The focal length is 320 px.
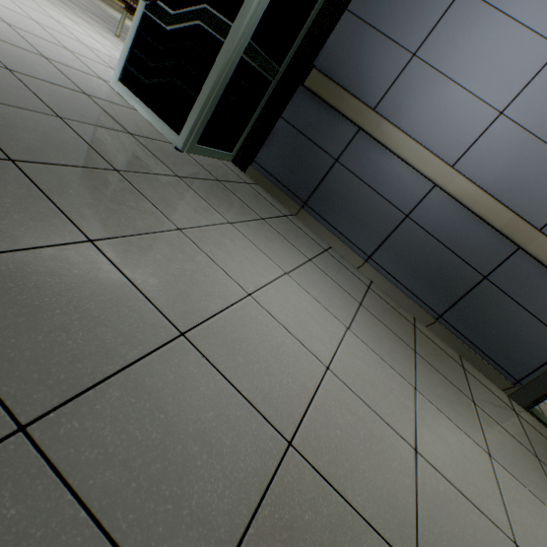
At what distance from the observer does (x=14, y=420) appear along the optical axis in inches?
25.4

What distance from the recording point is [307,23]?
2.71 metres

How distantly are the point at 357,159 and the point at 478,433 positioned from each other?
2.25 metres

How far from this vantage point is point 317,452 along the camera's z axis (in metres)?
1.05

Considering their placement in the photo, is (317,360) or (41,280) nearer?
(41,280)

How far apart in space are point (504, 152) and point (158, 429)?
294cm

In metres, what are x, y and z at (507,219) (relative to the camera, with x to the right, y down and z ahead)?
(1.82, -0.42, 2.45)

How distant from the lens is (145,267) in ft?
4.07

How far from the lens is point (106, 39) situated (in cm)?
446

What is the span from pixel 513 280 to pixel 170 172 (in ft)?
9.15

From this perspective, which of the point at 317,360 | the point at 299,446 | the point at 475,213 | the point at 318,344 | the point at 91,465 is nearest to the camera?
the point at 91,465

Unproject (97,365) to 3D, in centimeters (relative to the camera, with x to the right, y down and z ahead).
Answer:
(-47, 24, 83)

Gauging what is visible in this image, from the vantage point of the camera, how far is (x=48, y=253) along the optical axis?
1.01 meters

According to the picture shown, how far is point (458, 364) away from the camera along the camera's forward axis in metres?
2.63

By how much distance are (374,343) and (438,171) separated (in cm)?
158

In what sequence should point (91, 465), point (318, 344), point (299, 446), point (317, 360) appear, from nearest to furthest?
point (91, 465)
point (299, 446)
point (317, 360)
point (318, 344)

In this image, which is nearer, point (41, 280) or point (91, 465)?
point (91, 465)

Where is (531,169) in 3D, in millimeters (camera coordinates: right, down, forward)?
(1949, -790, 2378)

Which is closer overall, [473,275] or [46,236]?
[46,236]

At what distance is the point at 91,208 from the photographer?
4.34ft

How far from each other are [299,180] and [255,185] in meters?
0.44

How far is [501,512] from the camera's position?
4.59ft

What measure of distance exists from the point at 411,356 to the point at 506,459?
72 cm
